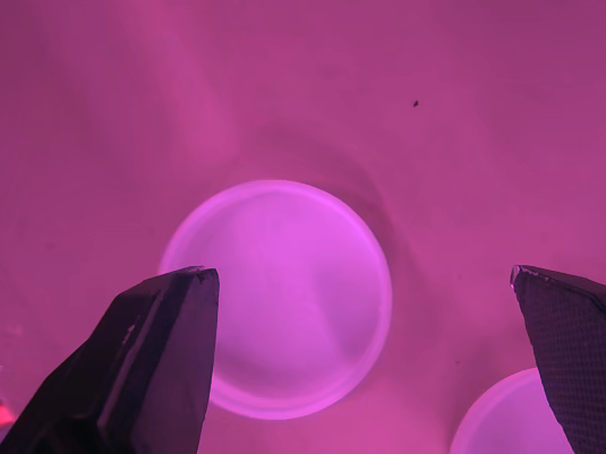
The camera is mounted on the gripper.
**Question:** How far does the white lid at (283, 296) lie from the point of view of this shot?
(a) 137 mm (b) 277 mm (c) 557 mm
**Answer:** (a) 137 mm

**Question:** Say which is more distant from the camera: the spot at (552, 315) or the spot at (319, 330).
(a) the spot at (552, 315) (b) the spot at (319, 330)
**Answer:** (b) the spot at (319, 330)

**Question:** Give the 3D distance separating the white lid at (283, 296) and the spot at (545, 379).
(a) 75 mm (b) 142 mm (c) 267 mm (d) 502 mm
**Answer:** (a) 75 mm

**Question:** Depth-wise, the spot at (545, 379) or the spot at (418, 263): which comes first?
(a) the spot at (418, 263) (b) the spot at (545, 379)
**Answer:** (b) the spot at (545, 379)

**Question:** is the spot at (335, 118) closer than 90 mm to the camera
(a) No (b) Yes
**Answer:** (a) No

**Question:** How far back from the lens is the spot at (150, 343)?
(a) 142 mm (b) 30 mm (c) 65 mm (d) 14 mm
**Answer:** (c) 65 mm

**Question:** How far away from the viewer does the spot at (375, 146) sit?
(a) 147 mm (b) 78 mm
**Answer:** (a) 147 mm

